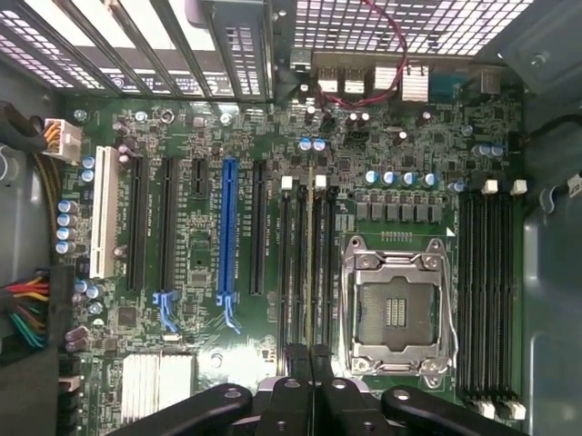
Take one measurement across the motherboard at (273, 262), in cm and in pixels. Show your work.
True size ≈ 30.7 cm
Opposite edges: (76, 267), (520, 256)
Apparent size = √((520 - 76)² + (267 - 256)²) = 444 px
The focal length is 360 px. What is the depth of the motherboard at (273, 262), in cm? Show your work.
Distance from the camera = focal length · true size / apparent size = 360 · 30.7 / 444 = 24.9 cm
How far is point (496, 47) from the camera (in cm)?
20.7
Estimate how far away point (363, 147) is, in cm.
25.2
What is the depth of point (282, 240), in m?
0.246
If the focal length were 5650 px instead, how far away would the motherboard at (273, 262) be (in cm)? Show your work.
Distance from the camera = focal length · true size / apparent size = 5650 · 30.7 / 444 = 390.7 cm
